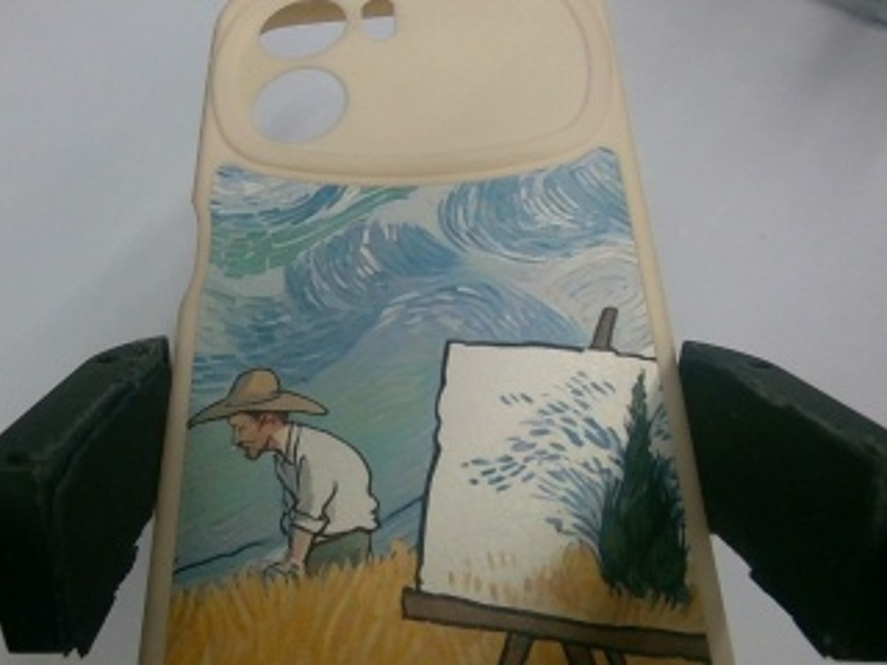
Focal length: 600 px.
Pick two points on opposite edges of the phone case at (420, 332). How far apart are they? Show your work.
Actual size ≈ 7.1 cm
Edge pixels: (178, 332), (666, 332)
Apparent size = 666 − 178 = 488 px
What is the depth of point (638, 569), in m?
0.074
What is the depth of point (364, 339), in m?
0.087
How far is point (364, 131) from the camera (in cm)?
10.2
